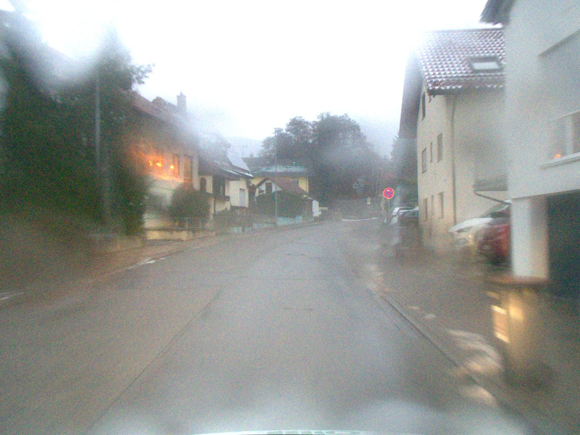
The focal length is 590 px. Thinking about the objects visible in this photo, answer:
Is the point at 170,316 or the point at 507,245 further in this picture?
the point at 507,245

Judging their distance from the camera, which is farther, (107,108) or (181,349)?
(107,108)

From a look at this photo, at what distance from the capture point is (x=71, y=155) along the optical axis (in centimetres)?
1966

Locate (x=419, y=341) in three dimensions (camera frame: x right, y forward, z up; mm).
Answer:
(1675, 7598, -1531)

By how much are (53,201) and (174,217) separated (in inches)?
490

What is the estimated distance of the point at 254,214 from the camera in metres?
51.1

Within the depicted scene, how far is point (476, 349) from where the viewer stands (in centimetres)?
681

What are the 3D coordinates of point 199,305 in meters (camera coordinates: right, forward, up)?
(-1.56, 10.10, -1.45)

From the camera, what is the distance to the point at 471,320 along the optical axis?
8668 millimetres

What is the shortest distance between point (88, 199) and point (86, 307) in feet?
36.5

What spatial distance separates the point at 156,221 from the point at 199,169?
733 centimetres

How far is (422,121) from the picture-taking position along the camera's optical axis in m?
32.5

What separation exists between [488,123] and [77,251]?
56.5 feet

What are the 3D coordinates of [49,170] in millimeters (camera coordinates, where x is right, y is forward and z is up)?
(-7899, 19095, 1464)

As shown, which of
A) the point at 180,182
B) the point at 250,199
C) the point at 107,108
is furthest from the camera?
the point at 250,199

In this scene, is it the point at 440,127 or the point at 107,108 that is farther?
the point at 440,127

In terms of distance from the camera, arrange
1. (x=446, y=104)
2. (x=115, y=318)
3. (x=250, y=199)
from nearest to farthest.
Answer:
(x=115, y=318)
(x=446, y=104)
(x=250, y=199)

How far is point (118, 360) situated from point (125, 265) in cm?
1069

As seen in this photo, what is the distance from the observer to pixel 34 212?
19.0 m

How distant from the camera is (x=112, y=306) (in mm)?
9976

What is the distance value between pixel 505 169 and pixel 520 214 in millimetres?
1384

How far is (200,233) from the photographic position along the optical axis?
32298 mm

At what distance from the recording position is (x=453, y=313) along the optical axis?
929 cm
